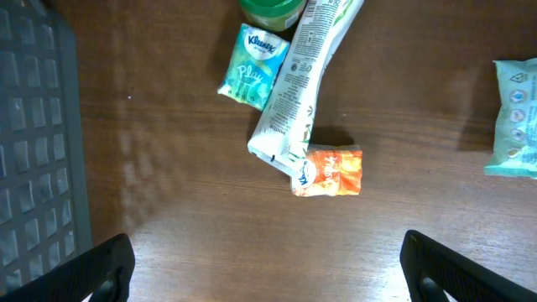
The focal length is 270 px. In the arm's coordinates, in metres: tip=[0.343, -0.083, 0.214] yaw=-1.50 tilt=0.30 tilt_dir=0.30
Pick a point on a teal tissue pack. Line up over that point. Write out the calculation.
Teal tissue pack: pixel (513, 162)
Going straight down, the gripper lands at: (281, 155)
Error right in the image ≈ 0.220 m
Error up in the image ≈ 0.001 m
Image right, in the arm's axes = (cos(yaw), sin(yaw)) = (cos(-1.50), sin(-1.50)) = (0.071, -0.997)
Image up, in the arm's axes = (-sin(yaw), cos(yaw)) = (0.997, 0.071)
Move = error right × image right + error up × image up = 0.220 × (0.071, -0.997) + 0.001 × (0.997, 0.071) = (0.017, -0.219) m
Goal = tip + move = (0.343, -0.083) + (0.017, -0.219) = (0.360, -0.302) m
Distance to move = √(0.017² + (-0.219)²) = 0.220 m
Lined up before moving (within 0.02 m)? 0.220 ≥ 0.02, so no
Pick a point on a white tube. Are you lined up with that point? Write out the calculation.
White tube: pixel (278, 142)
Going straight down, the gripper lands at: (281, 155)
Error right in the image ≈ -0.003 m
Error up in the image ≈ 0.014 m
Image right, in the arm's axes = (cos(yaw), sin(yaw)) = (cos(-1.50), sin(-1.50)) = (0.071, -0.997)
Image up, in the arm's axes = (-sin(yaw), cos(yaw)) = (0.997, 0.071)
Move = error right × image right + error up × image up = -0.003 × (0.071, -0.997) + 0.014 × (0.997, 0.071) = (0.014, 0.004) m
Goal = tip + move = (0.343, -0.083) + (0.014, 0.004) = (0.357, -0.079) m
Distance to move = √(0.014² + 0.004²) = 0.015 m
Lined up (within 0.02 m)? 0.015 < 0.02, so yes
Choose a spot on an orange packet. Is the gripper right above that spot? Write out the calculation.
Orange packet: pixel (329, 176)
Going straight down, the gripper lands at: (281, 155)
Error right in the image ≈ 0.051 m
Error up in the image ≈ -0.024 m
Image right, in the arm's axes = (cos(yaw), sin(yaw)) = (cos(-1.50), sin(-1.50)) = (0.071, -0.997)
Image up, in the arm's axes = (-sin(yaw), cos(yaw)) = (0.997, 0.071)
Move = error right × image right + error up × image up = 0.051 × (0.071, -0.997) + (-0.024) × (0.997, 0.071) = (-0.020, -0.053) m
Goal = tip + move = (0.343, -0.083) + (-0.020, -0.053) = (0.323, -0.136) m
Distance to move = √((-0.020)² + (-0.053)²) = 0.057 m
Lined up (within 0.02 m)? 0.057 ≥ 0.02, so no
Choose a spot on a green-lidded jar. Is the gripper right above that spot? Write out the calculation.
Green-lidded jar: pixel (273, 13)
Going straight down, the gripper lands at: (281, 155)
Error right in the image ≈ -0.008 m
Error up in the image ≈ 0.126 m
Image right, in the arm's axes = (cos(yaw), sin(yaw)) = (cos(-1.50), sin(-1.50)) = (0.071, -0.997)
Image up, in the arm's axes = (-sin(yaw), cos(yaw)) = (0.997, 0.071)
Move = error right × image right + error up × image up = -0.008 × (0.071, -0.997) + 0.126 × (0.997, 0.071) = (0.125, 0.017) m
Goal = tip + move = (0.343, -0.083) + (0.125, 0.017) = (0.468, -0.066) m
Distance to move = √(0.125² + 0.017²) = 0.126 m
Lined up (within 0.02 m)? 0.126 ≥ 0.02, so no
